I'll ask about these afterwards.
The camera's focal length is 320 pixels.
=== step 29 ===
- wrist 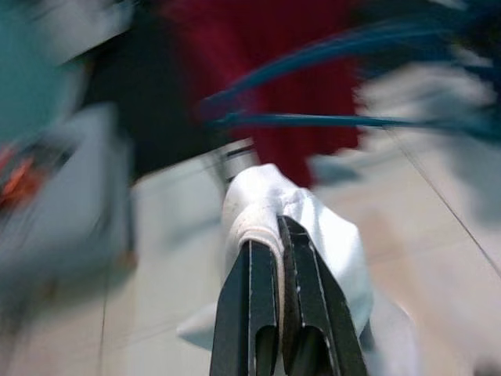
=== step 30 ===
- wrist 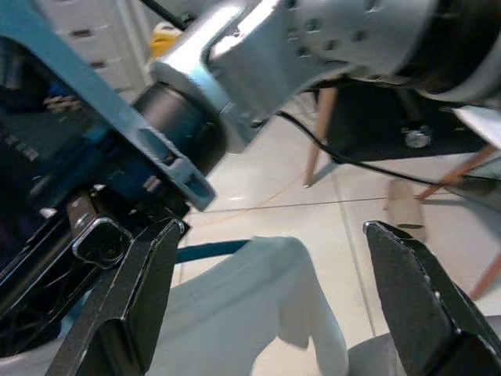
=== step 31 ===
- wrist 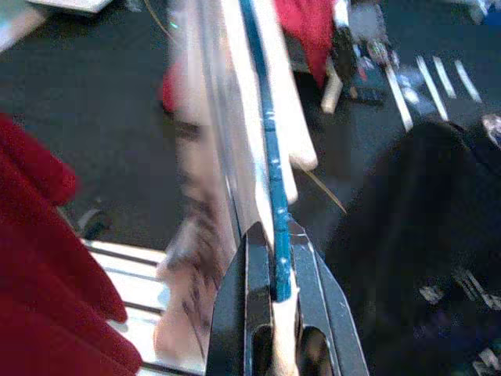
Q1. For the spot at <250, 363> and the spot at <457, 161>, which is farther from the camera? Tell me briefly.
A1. The spot at <457, 161>.

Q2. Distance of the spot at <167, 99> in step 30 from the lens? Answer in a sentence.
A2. The camera is 14.9 centimetres from the spot at <167, 99> in step 30.

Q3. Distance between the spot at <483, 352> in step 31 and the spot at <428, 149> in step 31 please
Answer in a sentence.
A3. I'd say 20.3 centimetres.

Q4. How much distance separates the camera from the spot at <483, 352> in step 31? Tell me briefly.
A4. 29.9 centimetres from the camera.

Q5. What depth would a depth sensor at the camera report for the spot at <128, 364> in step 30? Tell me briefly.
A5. 7.1 centimetres, roughly.

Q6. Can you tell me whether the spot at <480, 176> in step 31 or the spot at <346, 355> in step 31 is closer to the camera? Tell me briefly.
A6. Looks like the spot at <346, 355> in step 31.

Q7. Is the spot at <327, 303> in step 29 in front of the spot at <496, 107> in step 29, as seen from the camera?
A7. Yep

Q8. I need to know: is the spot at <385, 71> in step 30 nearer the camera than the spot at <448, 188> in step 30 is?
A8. Yep

